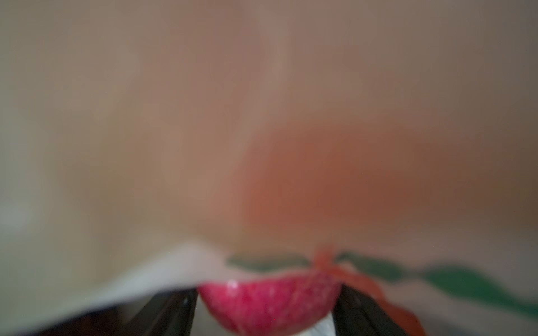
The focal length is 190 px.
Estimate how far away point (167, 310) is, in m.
0.07
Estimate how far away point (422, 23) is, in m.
0.11
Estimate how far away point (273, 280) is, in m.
0.07
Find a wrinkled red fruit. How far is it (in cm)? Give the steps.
Location: (273, 307)
Opposite edges: (212, 314), (336, 299)
Apparent span = √((336 - 212)² + (314 - 299)²) = 125 px
Real span ≈ 4.6 cm
Distance = focal length × real span / apparent span = 190 × 4.6 / 125 = 7.0 cm
